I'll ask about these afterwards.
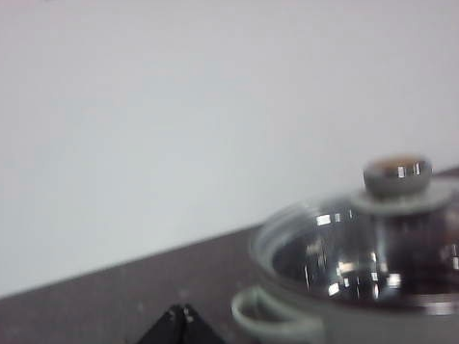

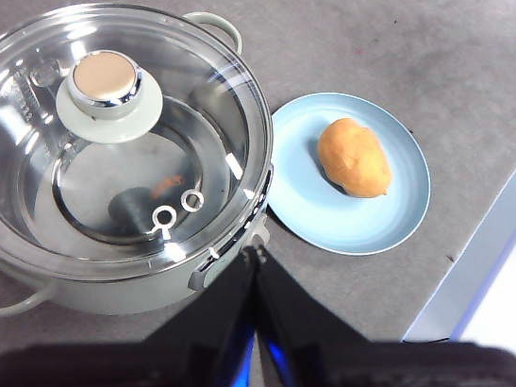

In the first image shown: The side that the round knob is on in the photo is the right.
